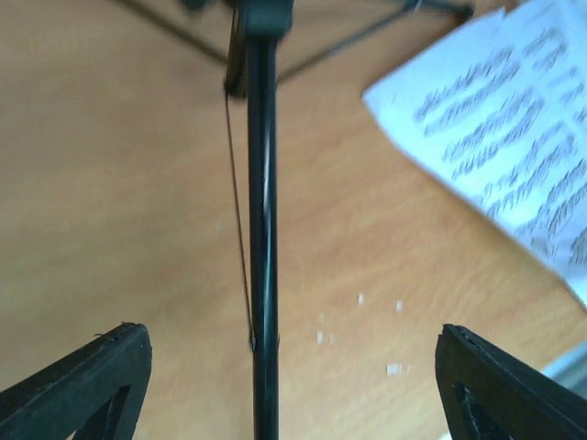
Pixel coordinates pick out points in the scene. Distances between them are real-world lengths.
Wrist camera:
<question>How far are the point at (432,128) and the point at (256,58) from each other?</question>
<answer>8.6 inches</answer>
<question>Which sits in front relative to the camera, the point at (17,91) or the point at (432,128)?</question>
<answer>the point at (17,91)</answer>
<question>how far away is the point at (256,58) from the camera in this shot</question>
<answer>6.1 inches</answer>
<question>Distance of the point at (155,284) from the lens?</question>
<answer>9.5 inches</answer>
